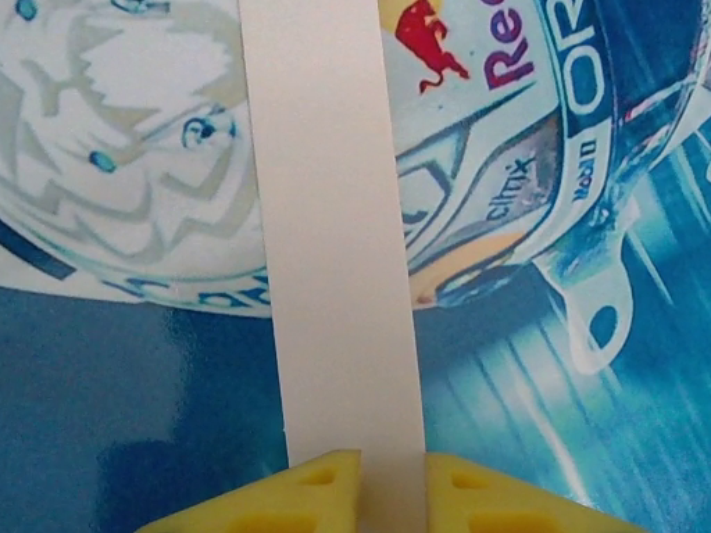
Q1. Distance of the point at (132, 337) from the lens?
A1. Approximately 95 mm.

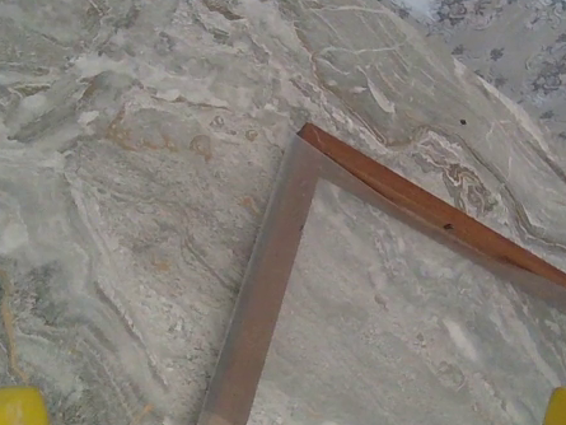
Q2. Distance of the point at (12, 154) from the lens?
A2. Approximately 233 mm.

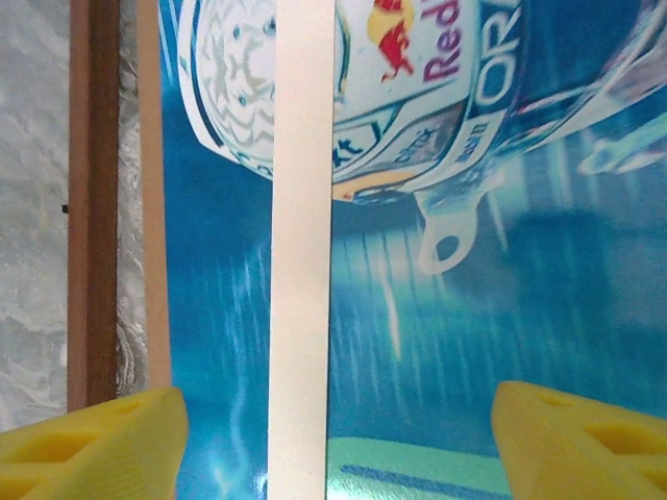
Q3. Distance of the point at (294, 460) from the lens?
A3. Approximately 150 mm.

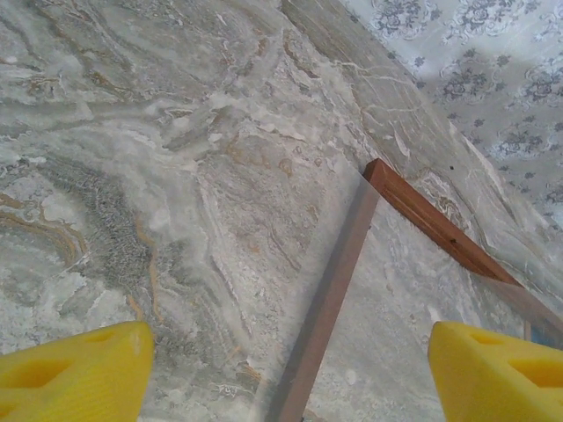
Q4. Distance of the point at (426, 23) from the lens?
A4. Approximately 373 mm.

